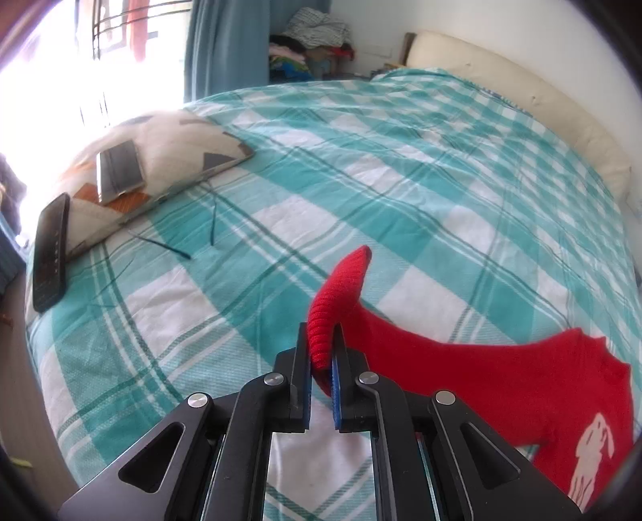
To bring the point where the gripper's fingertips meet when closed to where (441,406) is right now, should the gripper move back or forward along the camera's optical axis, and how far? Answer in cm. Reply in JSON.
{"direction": "back", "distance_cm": 7.0}

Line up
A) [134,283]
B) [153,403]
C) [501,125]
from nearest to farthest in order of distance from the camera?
[153,403] → [134,283] → [501,125]

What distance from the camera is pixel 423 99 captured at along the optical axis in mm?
909

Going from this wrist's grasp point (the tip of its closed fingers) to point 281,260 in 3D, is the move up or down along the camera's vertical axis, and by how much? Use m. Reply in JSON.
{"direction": "up", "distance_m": 0.040}

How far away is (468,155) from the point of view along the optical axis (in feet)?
1.724

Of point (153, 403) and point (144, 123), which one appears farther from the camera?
point (144, 123)

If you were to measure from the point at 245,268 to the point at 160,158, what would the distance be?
24.2 cm

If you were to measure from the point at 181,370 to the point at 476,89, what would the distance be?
1.587 m

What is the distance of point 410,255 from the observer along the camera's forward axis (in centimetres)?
26.2

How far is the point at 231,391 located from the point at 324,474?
0.093 metres

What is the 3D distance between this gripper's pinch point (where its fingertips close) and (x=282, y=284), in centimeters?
10.4

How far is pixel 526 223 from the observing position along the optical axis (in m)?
0.350

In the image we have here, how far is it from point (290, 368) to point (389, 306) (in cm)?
15.3

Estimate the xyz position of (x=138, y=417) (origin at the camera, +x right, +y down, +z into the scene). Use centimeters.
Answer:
(-13.7, 11.6, 12.6)

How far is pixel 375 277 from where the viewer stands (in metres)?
0.240

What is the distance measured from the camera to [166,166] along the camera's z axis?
294 mm

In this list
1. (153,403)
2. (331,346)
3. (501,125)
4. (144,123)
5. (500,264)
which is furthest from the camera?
(501,125)

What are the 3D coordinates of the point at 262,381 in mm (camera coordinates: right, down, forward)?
(-18, 38, 75)

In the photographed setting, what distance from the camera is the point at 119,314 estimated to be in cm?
18.0

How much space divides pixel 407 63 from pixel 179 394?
187.7cm

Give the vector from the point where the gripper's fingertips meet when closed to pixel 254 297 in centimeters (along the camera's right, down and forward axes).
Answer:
(-5.6, -0.6, 8.8)

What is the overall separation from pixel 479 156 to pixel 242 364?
73.7 centimetres

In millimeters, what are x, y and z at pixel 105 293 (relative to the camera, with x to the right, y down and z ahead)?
(-224, 29, 190)

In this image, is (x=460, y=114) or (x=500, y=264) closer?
(x=500, y=264)

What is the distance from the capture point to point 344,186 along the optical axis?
338 millimetres

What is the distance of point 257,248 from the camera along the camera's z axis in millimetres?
252
